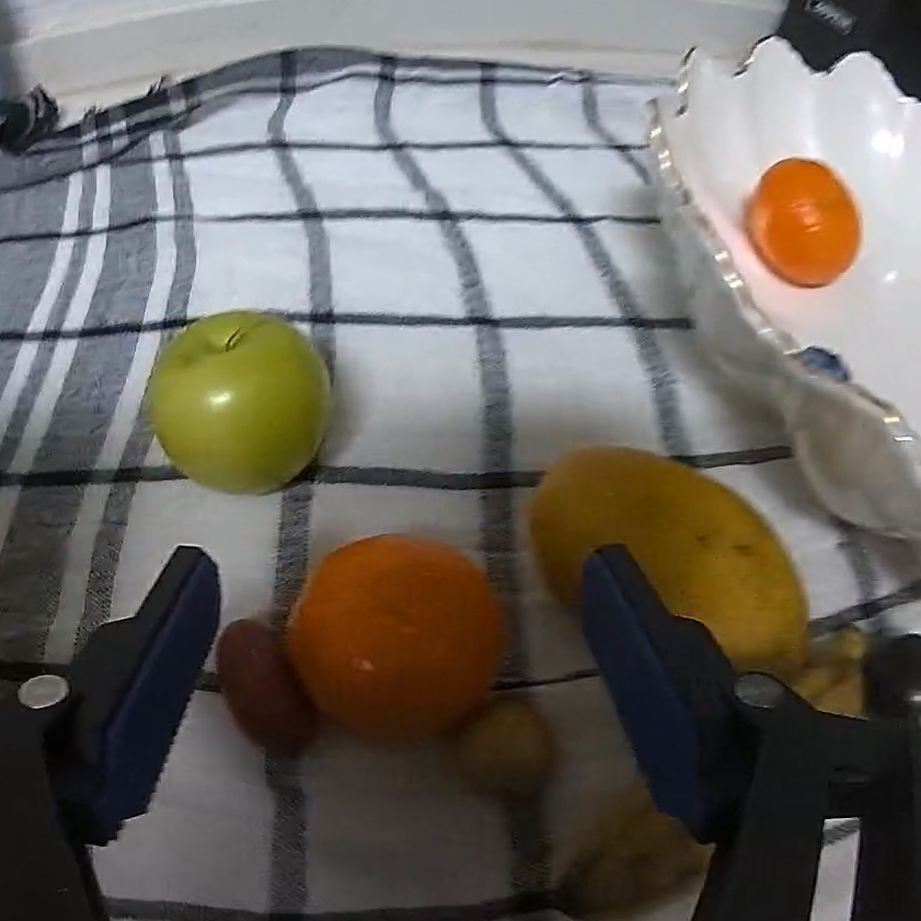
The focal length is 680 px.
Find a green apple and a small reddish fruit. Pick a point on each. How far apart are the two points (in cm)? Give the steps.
Green apple: pixel (240, 400), depth ~ 16.0 cm
Small reddish fruit: pixel (262, 677), depth ~ 13.7 cm
Offset across the image ~ 6.1 cm
Depth offset = 16.0 - 13.7 = 2.3 cm
Distance = sqrt(offset across the image**2 + depth offset**2) = sqrt(6.1**2 + 2.3**2) = 6.5 cm
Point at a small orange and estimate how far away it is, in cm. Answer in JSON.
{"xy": [806, 222], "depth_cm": 20.6}
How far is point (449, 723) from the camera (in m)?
0.13
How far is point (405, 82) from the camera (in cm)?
33.5
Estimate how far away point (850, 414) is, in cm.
11.6
